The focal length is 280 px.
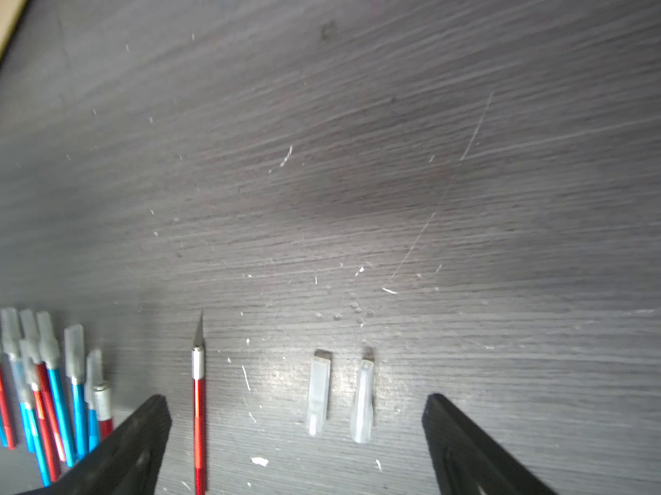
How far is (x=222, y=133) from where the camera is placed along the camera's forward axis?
0.541 ft

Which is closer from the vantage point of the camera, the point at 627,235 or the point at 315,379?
the point at 627,235

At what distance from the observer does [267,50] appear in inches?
5.97

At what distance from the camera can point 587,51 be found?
0.121 meters

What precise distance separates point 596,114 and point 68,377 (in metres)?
0.389

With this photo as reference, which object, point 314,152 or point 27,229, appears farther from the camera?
point 27,229

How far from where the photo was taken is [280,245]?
16.5 cm

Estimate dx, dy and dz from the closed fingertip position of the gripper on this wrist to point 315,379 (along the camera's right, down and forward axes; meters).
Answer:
(-0.001, 0.022, 0.069)

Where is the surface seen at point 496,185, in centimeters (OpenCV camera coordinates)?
(7.4, -2.6, 13.4)

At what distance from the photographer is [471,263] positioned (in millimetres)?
141

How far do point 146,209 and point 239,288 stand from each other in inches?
3.54

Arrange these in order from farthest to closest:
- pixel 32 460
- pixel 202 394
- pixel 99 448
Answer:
pixel 32 460 > pixel 202 394 > pixel 99 448

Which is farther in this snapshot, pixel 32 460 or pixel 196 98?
pixel 32 460

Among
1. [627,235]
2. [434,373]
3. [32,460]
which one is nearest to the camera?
[627,235]

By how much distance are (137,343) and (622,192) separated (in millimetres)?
303

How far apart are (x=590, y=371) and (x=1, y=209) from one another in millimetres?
452

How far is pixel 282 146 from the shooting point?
0.514 ft

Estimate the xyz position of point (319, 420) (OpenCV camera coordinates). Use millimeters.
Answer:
(-8, 96, 164)

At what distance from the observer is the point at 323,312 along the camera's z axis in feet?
0.538

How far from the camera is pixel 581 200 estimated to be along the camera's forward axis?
127mm

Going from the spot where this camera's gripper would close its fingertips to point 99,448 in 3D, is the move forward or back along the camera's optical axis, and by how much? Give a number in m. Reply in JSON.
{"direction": "back", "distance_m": 0.032}

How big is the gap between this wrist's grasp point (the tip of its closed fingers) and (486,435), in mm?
54

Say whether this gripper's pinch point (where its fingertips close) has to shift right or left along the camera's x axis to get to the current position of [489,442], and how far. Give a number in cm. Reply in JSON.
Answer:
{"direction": "right", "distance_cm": 5.3}

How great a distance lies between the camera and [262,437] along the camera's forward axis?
0.189 metres

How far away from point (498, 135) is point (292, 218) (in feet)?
0.347

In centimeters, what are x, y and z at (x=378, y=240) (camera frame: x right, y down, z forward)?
(2.4, -0.4, 15.0)

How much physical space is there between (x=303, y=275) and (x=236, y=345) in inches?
2.76
